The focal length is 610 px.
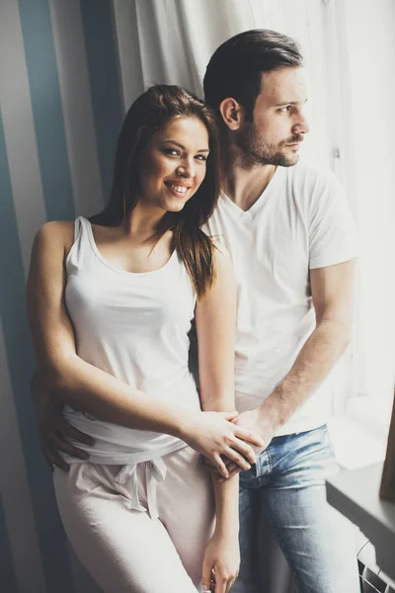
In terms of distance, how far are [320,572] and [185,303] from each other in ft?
2.12

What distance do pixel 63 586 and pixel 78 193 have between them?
4.15 ft

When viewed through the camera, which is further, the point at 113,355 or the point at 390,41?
the point at 390,41

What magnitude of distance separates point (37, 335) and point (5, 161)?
0.67 metres

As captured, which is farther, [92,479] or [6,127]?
[6,127]

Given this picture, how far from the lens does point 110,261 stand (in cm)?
129

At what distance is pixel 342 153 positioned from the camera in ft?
5.04

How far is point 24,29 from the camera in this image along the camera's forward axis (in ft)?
5.48

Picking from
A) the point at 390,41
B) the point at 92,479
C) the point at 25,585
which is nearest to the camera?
the point at 92,479

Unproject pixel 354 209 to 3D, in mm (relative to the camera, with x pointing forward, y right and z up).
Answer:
(1564, 403, 225)

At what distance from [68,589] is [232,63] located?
66.2 inches

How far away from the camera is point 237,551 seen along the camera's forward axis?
126 cm

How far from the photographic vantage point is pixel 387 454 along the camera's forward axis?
24.1 inches

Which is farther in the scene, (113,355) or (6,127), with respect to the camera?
(6,127)

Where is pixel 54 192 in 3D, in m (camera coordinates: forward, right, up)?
(1.77, -0.42, 0.30)

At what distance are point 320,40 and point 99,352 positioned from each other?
3.04 feet

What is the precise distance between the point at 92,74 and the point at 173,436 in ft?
3.57

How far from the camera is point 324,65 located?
4.91 ft

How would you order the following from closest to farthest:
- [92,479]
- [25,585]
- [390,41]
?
1. [92,479]
2. [390,41]
3. [25,585]

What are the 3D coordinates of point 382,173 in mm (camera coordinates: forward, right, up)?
(1568, 478, 317)

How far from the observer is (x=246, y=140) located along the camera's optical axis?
1405mm

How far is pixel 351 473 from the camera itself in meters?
0.66

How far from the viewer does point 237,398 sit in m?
1.42
